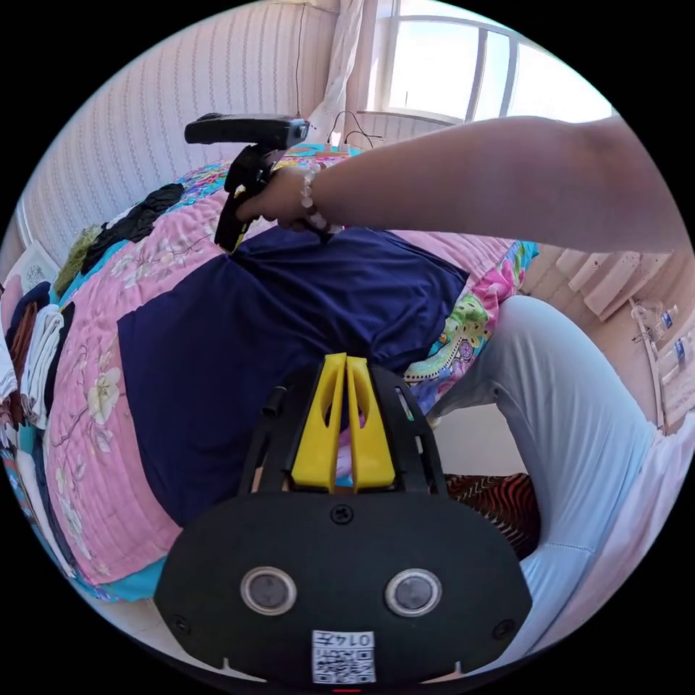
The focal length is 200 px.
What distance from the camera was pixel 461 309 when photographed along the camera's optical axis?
294 mm

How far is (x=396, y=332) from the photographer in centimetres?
24.6

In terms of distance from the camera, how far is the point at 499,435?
0.811m

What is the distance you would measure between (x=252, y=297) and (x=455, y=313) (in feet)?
0.984

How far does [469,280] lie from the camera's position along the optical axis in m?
0.326

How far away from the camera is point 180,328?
0.224 metres

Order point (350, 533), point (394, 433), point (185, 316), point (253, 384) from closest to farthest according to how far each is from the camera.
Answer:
1. point (350, 533)
2. point (394, 433)
3. point (253, 384)
4. point (185, 316)

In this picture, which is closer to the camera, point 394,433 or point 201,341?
point 394,433

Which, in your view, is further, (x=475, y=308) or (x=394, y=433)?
(x=475, y=308)

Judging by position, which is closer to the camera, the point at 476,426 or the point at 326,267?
the point at 326,267

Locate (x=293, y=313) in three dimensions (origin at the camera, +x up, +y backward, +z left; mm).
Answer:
(51, -245, 70)

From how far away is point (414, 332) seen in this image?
253 mm

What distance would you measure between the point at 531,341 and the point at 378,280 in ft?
0.879

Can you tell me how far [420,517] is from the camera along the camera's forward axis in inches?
1.72

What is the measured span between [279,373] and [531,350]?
0.366 m

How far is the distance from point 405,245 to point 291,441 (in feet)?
1.133

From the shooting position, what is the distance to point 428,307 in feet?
0.876

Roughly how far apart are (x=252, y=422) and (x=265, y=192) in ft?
0.817

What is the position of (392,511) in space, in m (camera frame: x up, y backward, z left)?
(-0.043, -0.046, -0.012)

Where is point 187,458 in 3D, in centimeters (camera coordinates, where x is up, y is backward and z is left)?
(-10.7, -15.4, 16.8)

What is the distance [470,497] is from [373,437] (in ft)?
1.130

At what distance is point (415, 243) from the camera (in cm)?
33.2

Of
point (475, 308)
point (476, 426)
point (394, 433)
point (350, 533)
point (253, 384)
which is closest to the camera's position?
point (350, 533)
